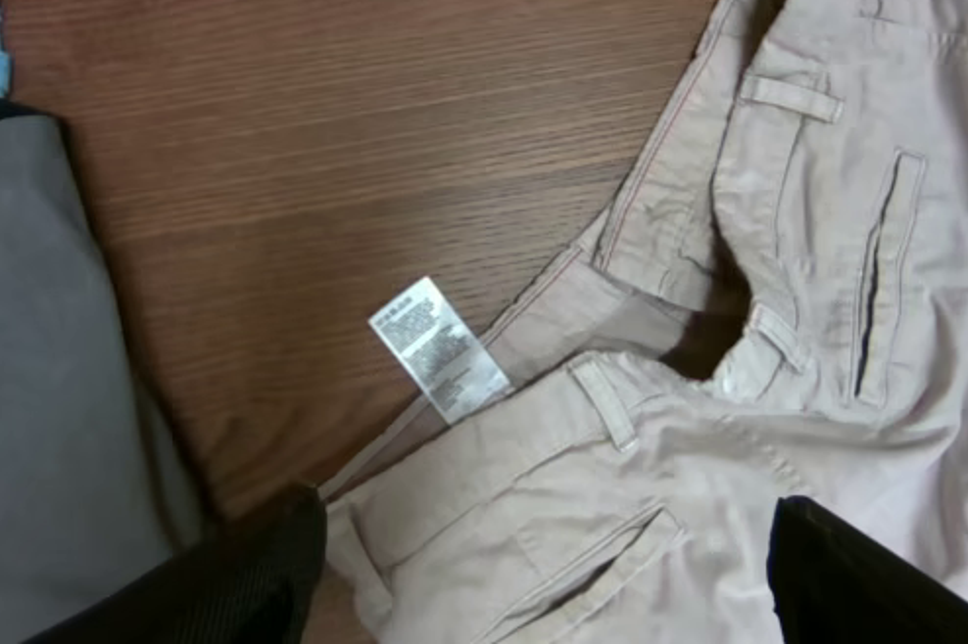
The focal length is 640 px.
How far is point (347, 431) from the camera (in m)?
0.31
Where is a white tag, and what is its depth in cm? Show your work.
Position in the image: (434, 343)
Opposite edges: (397, 298), (481, 406)
Apparent size = √((481 − 397)² + (406 − 298)²) = 137 px
True size ≈ 6.9 cm
Depth = focal length × true size / apparent size = 640 × 6.9 / 137 = 32.2 cm
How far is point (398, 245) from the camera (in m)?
0.32
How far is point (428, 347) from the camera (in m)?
0.32
